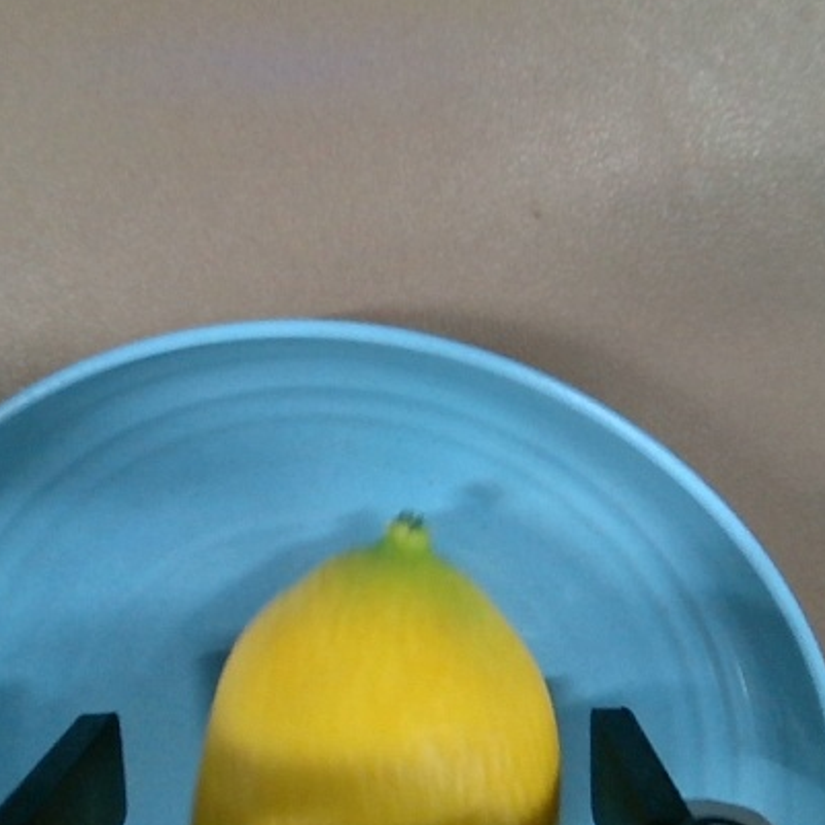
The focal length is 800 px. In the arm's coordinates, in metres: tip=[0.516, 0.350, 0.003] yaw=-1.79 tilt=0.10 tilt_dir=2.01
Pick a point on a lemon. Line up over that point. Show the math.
Lemon: pixel (377, 739)
Spot straight below the gripper: (359, 721)
Gap right in the picture ~ 0.009 m
Gap up in the picture ~ 0.023 m, ignoring height (the point only appears below the landing spot because of the viewpoint)
Picture right, in the arm's axes = (cos(yaw), sin(yaw)) = (cos(-1.79), sin(-1.79)) = (-0.217, -0.976)
Picture up, in the arm's axes = (-sin(yaw), cos(yaw)) = (0.976, -0.217)
Move = gap right * picture right + gap up * picture up = 0.009 * (-0.217, -0.976) + 0.023 * (0.976, -0.217) = (0.020, -0.014) m
New position = tip + move = (0.516, 0.350) + (0.020, -0.014) = (0.536, 0.336) m
Length of the move = sqrt(0.020**2 + (-0.014)**2) = 0.024 m
Lined up before moving (within 0.02 m)? 0.024 >= 0.02, so no
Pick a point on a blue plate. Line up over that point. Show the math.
Blue plate: pixel (60, 554)
Spot straight below the gripper: (359, 721)
Gap right in the picture ~ -0.062 m
Gap up in the picture ~ 0.034 m
Picture right, in the arm's axes = (cos(yaw), sin(yaw)) = (cos(-1.79), sin(-1.79)) = (-0.217, -0.976)
Picture up, in the arm's axes = (-sin(yaw), cos(yaw)) = (0.976, -0.217)
Move = gap right * picture right + gap up * picture up = -0.062 * (-0.217, -0.976) + 0.034 * (0.976, -0.217) = (0.047, 0.053) m
New position = tip + move = (0.516, 0.350) + (0.047, 0.053) = (0.563, 0.403) m
Length of the move = sqrt(0.047**2 + 0.053**2) = 0.071 m
Lined up before moving (within 0.02 m)? 0.071 >= 0.02, so no
